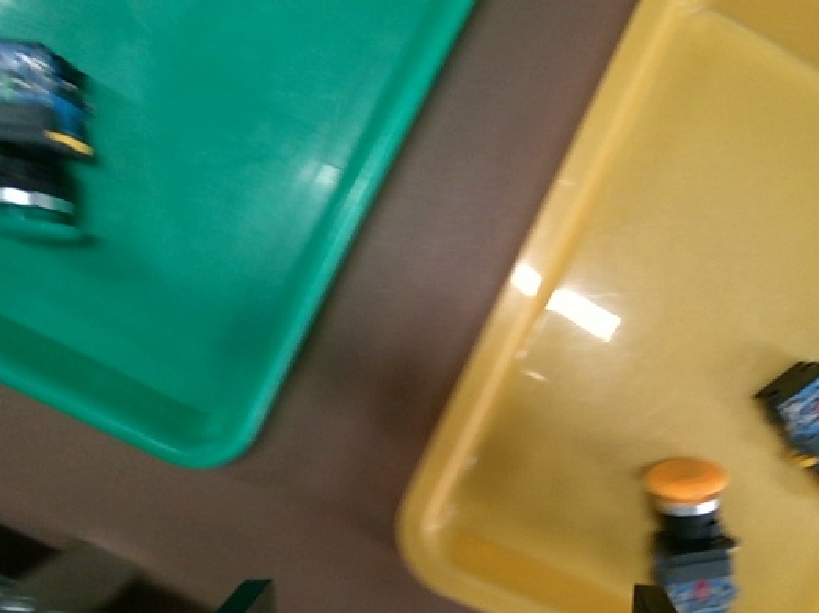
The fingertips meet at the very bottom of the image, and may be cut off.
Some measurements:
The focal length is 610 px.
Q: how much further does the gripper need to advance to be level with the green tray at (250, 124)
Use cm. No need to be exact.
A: 14 centimeters
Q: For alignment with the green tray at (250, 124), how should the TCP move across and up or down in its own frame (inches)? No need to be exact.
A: 4 inches to the left / 6 inches up
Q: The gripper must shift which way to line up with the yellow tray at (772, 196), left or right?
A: right
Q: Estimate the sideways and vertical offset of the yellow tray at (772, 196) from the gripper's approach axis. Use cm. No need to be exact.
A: 15 centimeters to the right / 13 centimeters up
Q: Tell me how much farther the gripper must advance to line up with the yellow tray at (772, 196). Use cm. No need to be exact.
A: 15 centimeters
